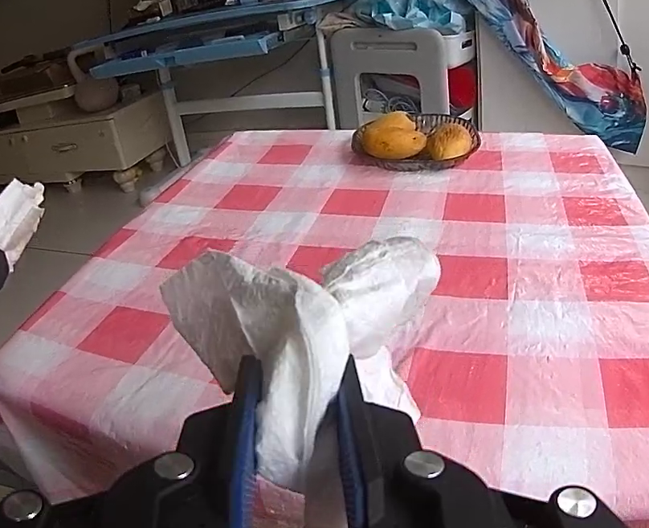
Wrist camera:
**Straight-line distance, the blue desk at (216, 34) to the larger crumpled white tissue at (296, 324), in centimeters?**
About 123.0 cm.

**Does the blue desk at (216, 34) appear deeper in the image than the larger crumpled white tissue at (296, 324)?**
Yes.

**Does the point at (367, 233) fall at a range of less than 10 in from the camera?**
No.

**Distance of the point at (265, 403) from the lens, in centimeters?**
About 9.8 cm.

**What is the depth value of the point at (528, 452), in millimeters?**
About 211 mm.

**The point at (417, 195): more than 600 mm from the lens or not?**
No.

